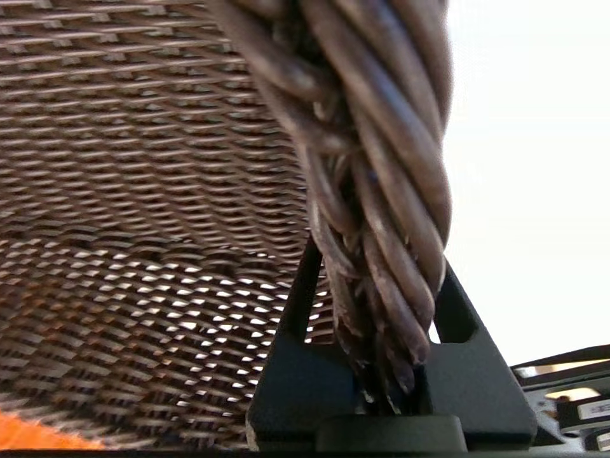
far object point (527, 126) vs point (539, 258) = point (539, 258)
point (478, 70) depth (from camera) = 17 centimeters
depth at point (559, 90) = 17 centimeters
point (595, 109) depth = 17 centimeters
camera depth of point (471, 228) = 23 centimeters
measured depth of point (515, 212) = 21 centimeters
